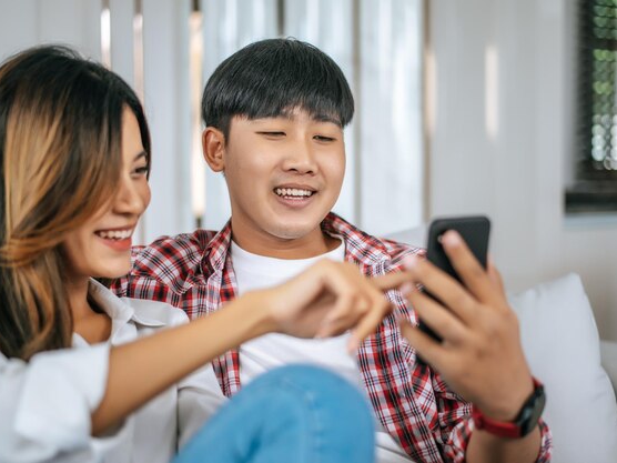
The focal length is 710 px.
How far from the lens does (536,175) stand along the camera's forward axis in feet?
7.77

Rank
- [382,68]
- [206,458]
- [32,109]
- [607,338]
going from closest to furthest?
[206,458]
[32,109]
[382,68]
[607,338]

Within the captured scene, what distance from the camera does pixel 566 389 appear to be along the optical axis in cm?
135

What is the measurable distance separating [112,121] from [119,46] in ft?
3.01

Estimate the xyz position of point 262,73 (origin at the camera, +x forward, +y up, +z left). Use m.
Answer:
(1.29, 0.28, 0.08)

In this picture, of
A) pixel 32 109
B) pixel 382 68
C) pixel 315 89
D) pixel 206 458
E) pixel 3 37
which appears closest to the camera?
pixel 206 458

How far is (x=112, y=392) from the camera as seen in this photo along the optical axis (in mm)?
735

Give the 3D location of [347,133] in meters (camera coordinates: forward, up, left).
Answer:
(2.07, 0.28, -0.11)

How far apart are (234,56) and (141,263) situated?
1.41 ft

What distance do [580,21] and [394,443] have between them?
199cm

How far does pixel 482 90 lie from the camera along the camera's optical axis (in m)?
2.29

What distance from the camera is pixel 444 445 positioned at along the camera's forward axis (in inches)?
46.1

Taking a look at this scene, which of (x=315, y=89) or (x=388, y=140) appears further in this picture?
(x=388, y=140)

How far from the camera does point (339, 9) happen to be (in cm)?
203

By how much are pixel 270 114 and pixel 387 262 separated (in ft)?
1.19

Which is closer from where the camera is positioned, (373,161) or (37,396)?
(37,396)

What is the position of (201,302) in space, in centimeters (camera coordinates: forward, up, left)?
(132, -13, 20)

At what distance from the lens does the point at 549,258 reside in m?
2.44

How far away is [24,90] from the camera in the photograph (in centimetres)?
87

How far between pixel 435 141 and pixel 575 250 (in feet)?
2.37

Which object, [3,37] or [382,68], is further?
[382,68]

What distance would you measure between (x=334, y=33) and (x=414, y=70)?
0.96 feet

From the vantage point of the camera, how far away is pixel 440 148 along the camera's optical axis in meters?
2.22
